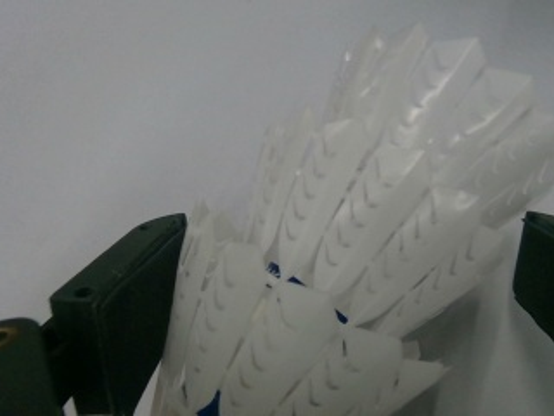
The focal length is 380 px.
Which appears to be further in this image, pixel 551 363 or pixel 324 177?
pixel 551 363

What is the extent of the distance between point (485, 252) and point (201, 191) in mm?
104

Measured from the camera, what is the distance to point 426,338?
10.2 cm

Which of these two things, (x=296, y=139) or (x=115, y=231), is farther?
(x=115, y=231)

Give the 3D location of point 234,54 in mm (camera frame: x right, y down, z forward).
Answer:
(-20, -72, 180)

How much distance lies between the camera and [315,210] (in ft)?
0.21

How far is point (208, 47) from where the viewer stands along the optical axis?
186 millimetres

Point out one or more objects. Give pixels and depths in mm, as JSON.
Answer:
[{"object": "shuttlecock", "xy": [378, 226], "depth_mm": 60}]

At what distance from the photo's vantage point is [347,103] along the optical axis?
7.2cm

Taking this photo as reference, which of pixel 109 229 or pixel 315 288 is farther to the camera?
pixel 109 229

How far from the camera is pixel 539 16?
0.503 ft

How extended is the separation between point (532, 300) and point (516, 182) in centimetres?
3.3

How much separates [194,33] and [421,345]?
0.578 feet

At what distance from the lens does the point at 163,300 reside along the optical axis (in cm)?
7.9

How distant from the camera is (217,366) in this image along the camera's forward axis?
0.06 metres

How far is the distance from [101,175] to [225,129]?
0.174 ft

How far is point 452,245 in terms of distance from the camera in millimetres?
59

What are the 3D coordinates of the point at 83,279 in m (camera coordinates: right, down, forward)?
(-0.032, 0.012, 0.066)
